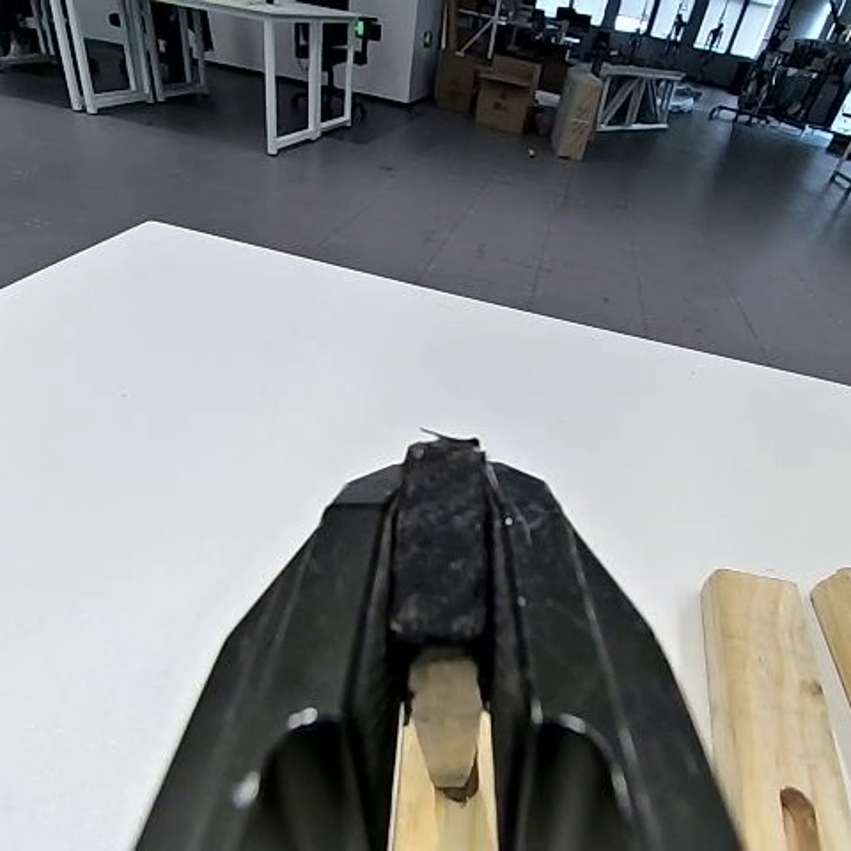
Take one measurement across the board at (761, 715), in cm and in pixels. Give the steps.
True size ~ 4.1 cm
Edge pixels: (711, 727), (823, 701)
Apparent size = sqrt((823 - 711)**2 + (727 - 701)**2) = 115 px
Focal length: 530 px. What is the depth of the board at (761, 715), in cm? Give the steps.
Distance = focal length * true size / apparent size = 530 * 4.1 / 115 = 18.9 cm
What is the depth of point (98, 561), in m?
0.221
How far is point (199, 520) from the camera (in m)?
0.244
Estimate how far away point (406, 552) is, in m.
0.069
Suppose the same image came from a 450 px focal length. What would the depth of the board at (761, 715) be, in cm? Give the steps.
Distance = focal length * true size / apparent size = 450 * 4.1 / 115 = 16.0 cm
